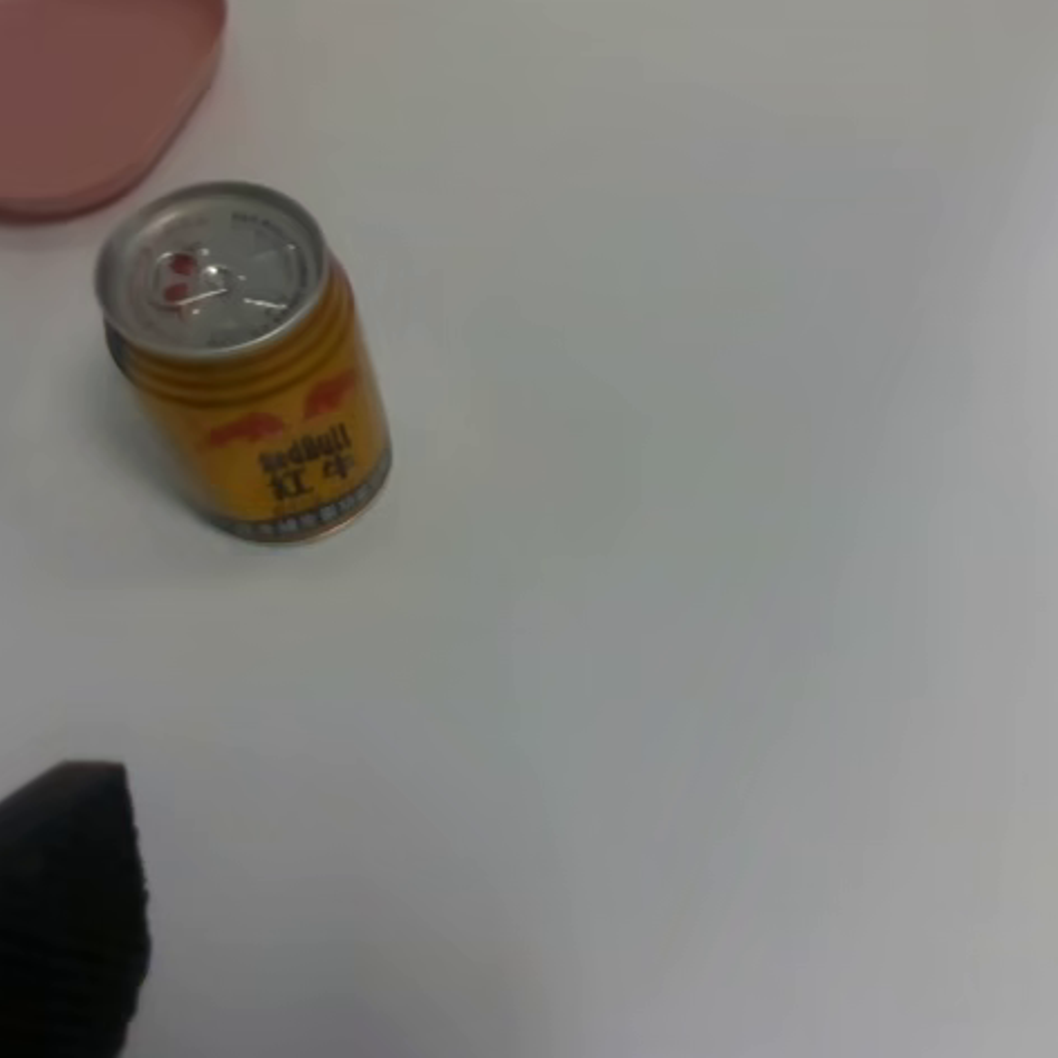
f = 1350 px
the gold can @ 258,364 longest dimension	10.6 centimetres
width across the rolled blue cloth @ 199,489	not in this picture
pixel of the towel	not in the image
